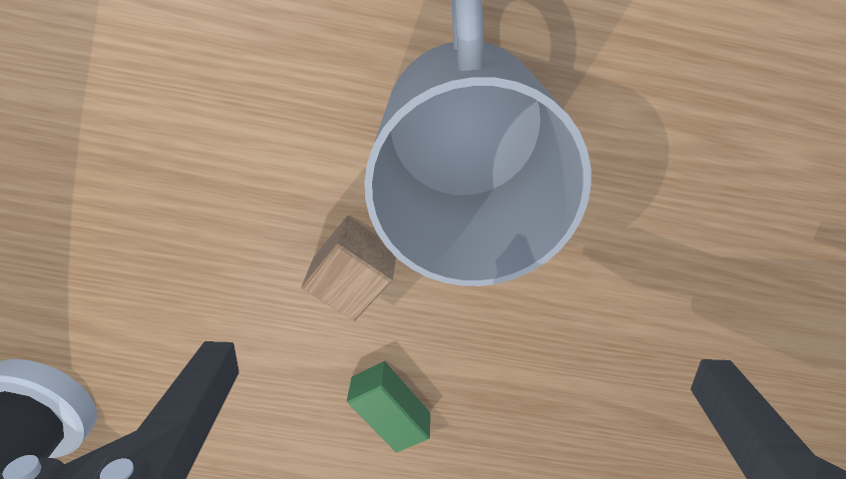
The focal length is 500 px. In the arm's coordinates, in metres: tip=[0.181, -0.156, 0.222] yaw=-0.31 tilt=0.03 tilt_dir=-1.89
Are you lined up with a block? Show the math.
Block: at (350, 269)
Where the gripper would land: (447, 126)
Offset right in the picture ≈ -0.052 m
Offset up in the picture ≈ -0.076 m
Picture right, in the arm's axes = (cos(yaw), sin(yaw)) = (cos(-0.31), sin(-0.31)) = (0.952, -0.305)
Picture up, in the arm's axes = (-sin(yaw), cos(yaw)) = (0.305, 0.952)
Move = offset right × picture right + offset up × picture up = -0.052 × (0.952, -0.305) + (-0.076) × (0.305, 0.952) = (-0.073, -0.056) m
New position = tip + move = (0.181, -0.156) + (-0.073, -0.056) = (0.108, -0.212) m
Length of the move = √((-0.073)² + (-0.056)²) = 0.092 m
Lined up (within 0.02 m)? 0.092 ≥ 0.02, so no
